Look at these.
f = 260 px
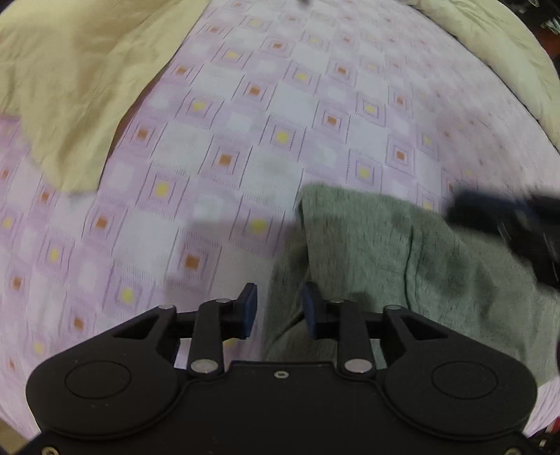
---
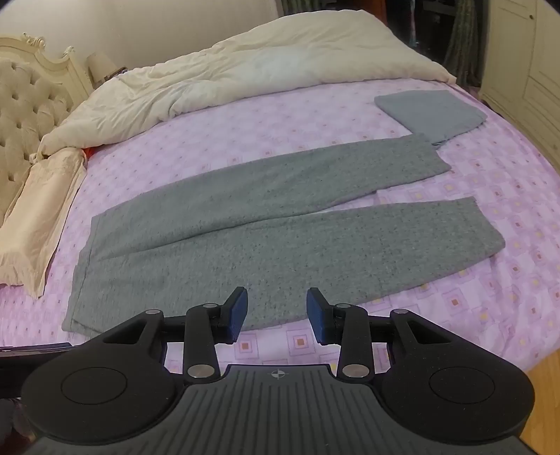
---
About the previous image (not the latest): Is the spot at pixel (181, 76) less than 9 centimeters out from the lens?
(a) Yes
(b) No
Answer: b
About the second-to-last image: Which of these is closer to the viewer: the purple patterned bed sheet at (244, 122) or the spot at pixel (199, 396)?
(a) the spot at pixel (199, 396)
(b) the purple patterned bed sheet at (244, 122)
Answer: a
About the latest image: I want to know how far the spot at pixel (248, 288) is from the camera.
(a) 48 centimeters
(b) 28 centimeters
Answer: b
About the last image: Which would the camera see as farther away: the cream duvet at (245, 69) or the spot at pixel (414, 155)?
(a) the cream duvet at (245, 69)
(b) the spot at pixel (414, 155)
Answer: a
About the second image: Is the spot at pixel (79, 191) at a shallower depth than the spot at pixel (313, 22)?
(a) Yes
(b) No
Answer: a
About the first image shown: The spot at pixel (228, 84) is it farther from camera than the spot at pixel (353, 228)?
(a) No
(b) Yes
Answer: b
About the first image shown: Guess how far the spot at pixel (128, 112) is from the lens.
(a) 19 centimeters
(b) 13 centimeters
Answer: a
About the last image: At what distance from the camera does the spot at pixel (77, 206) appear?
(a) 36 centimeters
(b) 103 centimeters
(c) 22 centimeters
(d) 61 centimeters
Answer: d
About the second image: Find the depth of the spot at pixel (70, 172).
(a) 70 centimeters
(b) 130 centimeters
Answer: a
